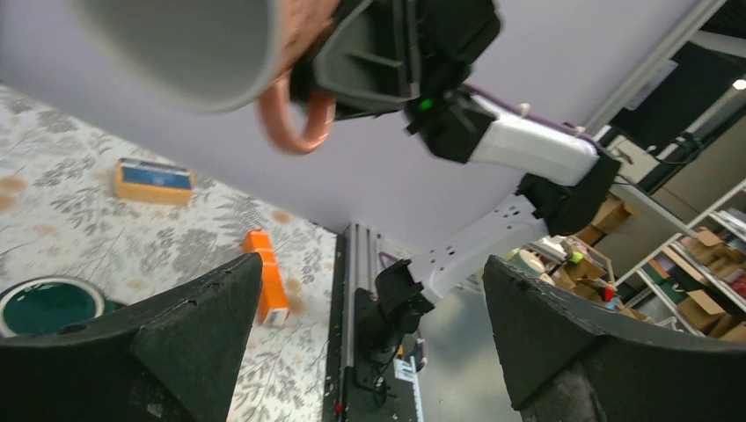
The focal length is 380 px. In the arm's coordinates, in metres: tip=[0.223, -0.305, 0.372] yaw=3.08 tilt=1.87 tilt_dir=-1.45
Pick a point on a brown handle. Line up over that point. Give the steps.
Brown handle: pixel (296, 144)
Going straight down, the gripper lands: below the image
Error right in the image ≈ -0.044 m
Error up in the image ≈ 0.036 m
Image right, in the arm's axes = (cos(yaw), sin(yaw)) = (cos(3.08), sin(3.08)) = (-0.998, 0.062)
Image up, in the arm's axes = (-sin(yaw), cos(yaw)) = (-0.062, -0.998)
Move = error right × image right + error up × image up = -0.044 × (-0.998, 0.062) + 0.036 × (-0.062, -0.998) = (0.042, -0.039) m
New position = tip + move = (0.223, -0.305) + (0.042, -0.039) = (0.265, -0.344) m
Length of the move = √(0.042² + (-0.039)²) = 0.057 m
Lined up already (within 0.02 m)? 0.057 ≥ 0.02, so no
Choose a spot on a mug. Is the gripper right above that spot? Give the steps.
Mug: pixel (208, 53)
Going straight down, the gripper lands: below the image
Error right in the image ≈ -0.087 m
Error up in the image ≈ 0.027 m
Image right, in the arm's axes = (cos(yaw), sin(yaw)) = (cos(3.08), sin(3.08)) = (-0.998, 0.062)
Image up, in the arm's axes = (-sin(yaw), cos(yaw)) = (-0.062, -0.998)
Move = error right × image right + error up × image up = -0.087 × (-0.998, 0.062) + 0.027 × (-0.062, -0.998) = (0.085, -0.032) m
New position = tip + move = (0.223, -0.305) + (0.085, -0.032) = (0.308, -0.337) m
Length of the move = √(0.085² + (-0.032)²) = 0.091 m
Lined up (within 0.02 m)? 0.091 ≥ 0.02, so no
